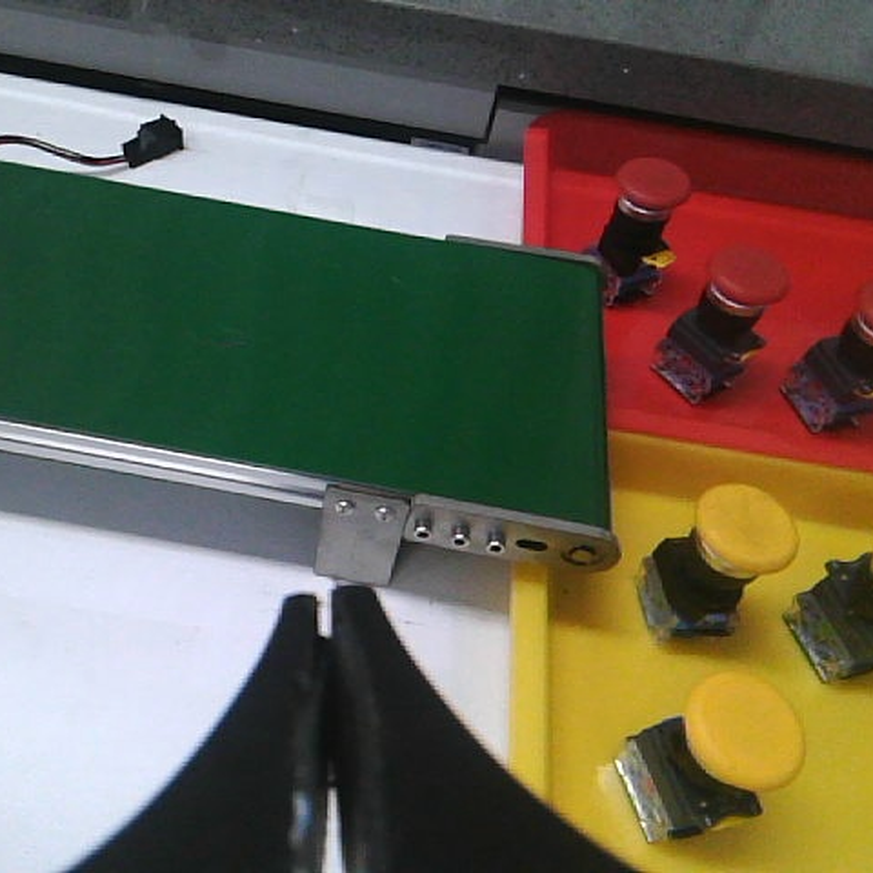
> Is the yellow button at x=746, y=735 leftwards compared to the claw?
No
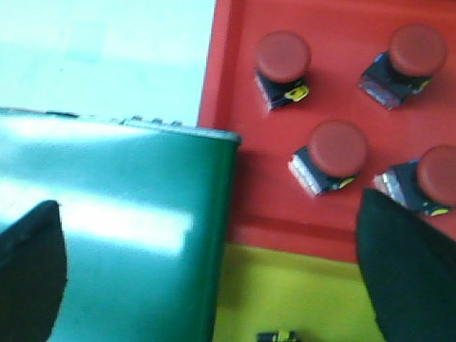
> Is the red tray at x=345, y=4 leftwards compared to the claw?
No
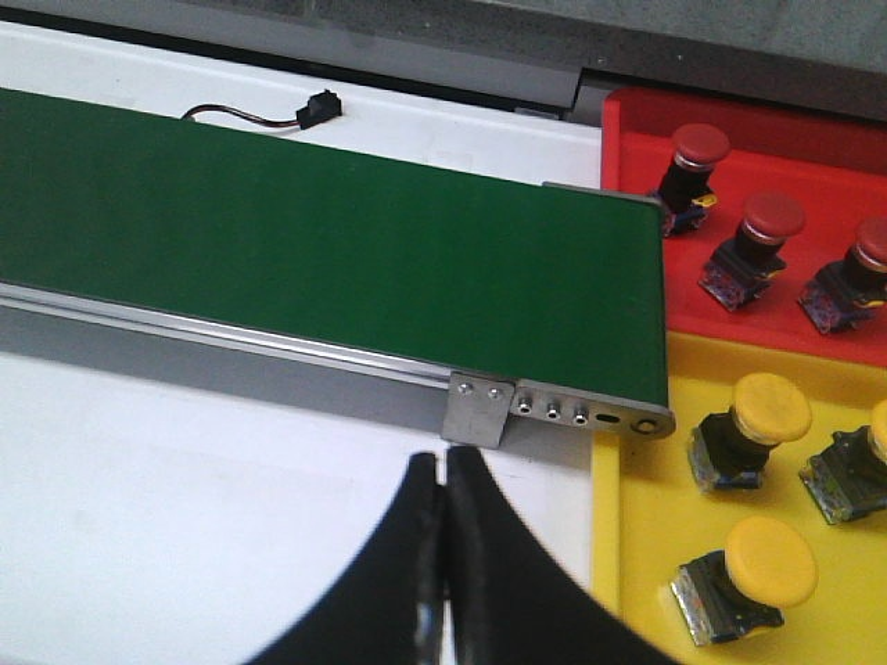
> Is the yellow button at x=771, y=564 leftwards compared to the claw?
No
